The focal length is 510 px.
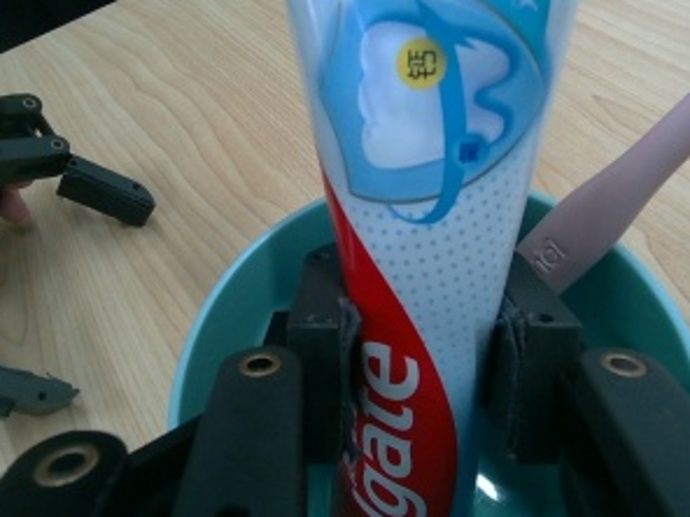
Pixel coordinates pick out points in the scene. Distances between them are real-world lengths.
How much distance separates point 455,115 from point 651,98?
9.28 inches

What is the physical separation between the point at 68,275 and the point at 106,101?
5.19 inches

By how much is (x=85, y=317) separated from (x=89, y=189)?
0.057 meters

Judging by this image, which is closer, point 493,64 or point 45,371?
point 493,64

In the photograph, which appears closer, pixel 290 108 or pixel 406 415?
pixel 406 415

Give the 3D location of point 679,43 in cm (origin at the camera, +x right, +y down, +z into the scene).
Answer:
(18.1, -11.7, 26.4)

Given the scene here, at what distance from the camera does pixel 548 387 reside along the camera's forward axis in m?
0.071

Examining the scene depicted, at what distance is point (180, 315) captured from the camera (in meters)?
0.219

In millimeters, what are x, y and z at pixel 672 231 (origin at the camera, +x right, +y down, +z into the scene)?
(135, -11, 202)

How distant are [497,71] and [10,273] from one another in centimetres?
26.2

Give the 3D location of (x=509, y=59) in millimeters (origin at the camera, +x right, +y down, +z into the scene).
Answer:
(21, -25, 62)

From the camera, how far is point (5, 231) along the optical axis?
0.268m

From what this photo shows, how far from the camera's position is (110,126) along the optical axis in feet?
0.994

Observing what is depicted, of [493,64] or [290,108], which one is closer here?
[493,64]

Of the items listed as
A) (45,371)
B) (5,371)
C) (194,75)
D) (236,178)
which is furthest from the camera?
(194,75)

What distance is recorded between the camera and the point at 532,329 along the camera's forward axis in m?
0.069

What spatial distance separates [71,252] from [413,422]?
0.748 ft

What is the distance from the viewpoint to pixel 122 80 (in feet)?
1.080

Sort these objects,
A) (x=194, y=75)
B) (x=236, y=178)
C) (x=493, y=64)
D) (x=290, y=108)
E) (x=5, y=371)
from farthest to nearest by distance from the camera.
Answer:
(x=194, y=75)
(x=290, y=108)
(x=236, y=178)
(x=5, y=371)
(x=493, y=64)

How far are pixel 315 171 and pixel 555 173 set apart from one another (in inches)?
4.50

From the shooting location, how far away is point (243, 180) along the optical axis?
0.849 ft

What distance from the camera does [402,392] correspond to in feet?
0.248

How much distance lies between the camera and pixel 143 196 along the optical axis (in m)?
0.235
